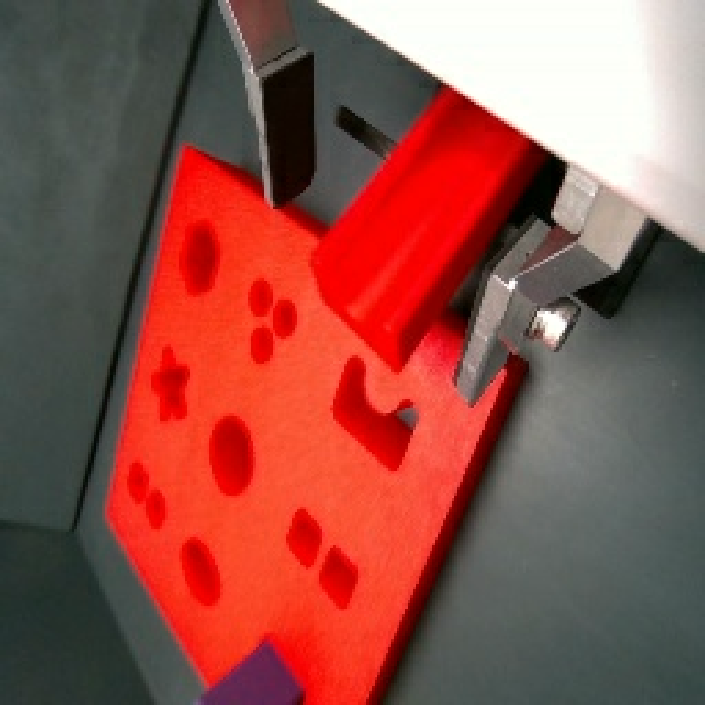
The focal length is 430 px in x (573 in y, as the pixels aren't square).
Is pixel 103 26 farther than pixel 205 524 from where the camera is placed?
Yes

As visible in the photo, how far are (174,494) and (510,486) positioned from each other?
21.5 cm

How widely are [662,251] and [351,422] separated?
151 mm

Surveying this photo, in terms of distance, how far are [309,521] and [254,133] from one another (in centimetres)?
20.8

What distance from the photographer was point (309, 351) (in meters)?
0.227

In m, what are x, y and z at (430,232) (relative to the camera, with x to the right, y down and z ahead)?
(0.029, -0.030, 0.142)

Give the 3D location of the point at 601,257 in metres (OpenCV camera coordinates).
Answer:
(0.053, -0.015, 0.089)

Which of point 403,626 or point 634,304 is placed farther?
point 403,626

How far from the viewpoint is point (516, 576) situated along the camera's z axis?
22.0 centimetres

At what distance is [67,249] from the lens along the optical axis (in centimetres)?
37.0

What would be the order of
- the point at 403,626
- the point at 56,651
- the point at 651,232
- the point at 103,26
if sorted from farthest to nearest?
the point at 56,651 → the point at 103,26 → the point at 403,626 → the point at 651,232

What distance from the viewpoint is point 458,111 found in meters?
0.160

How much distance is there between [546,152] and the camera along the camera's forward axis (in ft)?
0.532

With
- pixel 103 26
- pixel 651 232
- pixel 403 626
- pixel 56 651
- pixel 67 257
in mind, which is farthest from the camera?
pixel 56 651

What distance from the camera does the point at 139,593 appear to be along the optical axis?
16.02 inches

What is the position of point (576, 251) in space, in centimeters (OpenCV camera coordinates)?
(5.0, -1.7, 9.2)

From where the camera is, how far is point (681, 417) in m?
0.182

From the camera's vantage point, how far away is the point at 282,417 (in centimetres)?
23.8

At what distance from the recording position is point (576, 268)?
0.308ft

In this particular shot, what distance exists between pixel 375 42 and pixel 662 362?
0.199 m

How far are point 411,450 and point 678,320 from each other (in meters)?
0.121

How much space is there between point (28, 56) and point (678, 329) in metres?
0.432

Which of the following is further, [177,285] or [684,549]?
[177,285]
